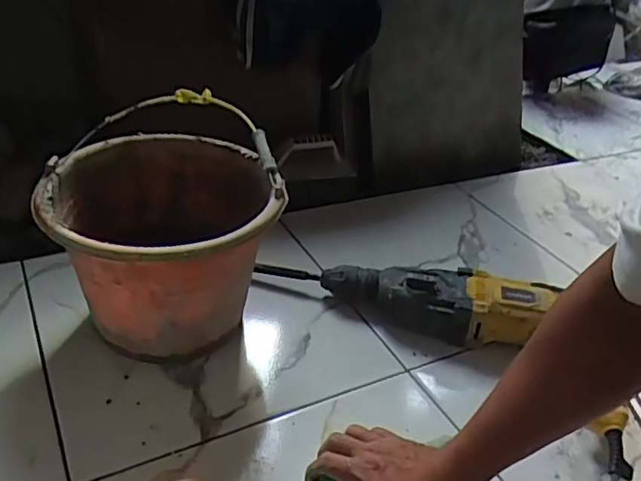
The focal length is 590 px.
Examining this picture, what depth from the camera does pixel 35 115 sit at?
1.010m

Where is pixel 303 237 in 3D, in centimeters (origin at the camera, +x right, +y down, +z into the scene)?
(-2.9, -0.6, 101.7)

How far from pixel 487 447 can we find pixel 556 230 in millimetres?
707

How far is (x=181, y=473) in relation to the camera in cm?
59.1

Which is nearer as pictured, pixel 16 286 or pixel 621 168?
pixel 16 286

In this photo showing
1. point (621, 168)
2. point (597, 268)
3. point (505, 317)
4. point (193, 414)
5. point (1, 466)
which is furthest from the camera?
point (621, 168)

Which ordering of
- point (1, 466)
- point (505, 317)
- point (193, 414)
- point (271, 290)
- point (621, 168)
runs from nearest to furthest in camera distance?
point (1, 466) < point (193, 414) < point (505, 317) < point (271, 290) < point (621, 168)

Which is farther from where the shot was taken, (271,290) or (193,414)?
(271,290)

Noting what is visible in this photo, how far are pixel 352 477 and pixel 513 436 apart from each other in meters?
0.153

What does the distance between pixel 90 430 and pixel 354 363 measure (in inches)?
12.43

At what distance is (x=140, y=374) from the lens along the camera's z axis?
2.309ft

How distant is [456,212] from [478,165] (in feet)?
0.791

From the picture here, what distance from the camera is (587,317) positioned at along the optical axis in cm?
43.7

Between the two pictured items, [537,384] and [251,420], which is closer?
[537,384]

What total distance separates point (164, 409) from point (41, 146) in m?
0.644

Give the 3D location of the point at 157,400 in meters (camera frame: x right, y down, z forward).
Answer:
(-0.186, 0.182, 0.670)

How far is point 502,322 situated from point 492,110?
687 millimetres

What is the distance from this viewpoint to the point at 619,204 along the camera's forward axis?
1.220 m

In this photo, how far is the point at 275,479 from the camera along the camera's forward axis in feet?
2.005

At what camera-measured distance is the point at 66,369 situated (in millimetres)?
691

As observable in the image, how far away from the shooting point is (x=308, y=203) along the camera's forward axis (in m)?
1.083

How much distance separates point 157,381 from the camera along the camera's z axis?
0.696 m

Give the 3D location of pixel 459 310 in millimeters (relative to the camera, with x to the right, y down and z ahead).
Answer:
(180, 90, 764)
